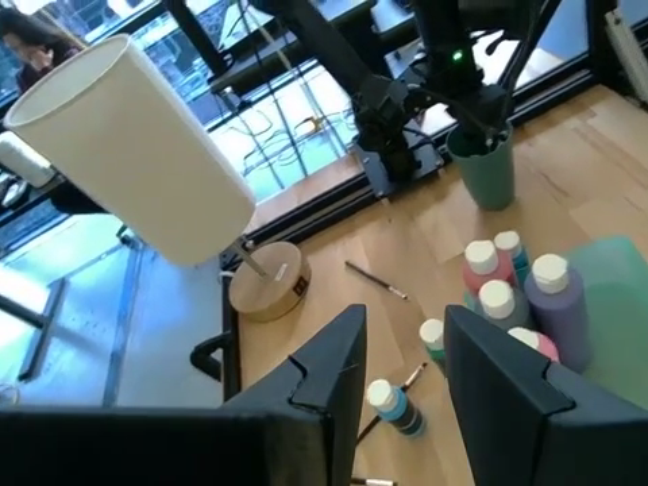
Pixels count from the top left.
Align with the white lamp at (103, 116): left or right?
left
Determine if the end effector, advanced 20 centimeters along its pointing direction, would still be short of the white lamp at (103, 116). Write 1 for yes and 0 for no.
1
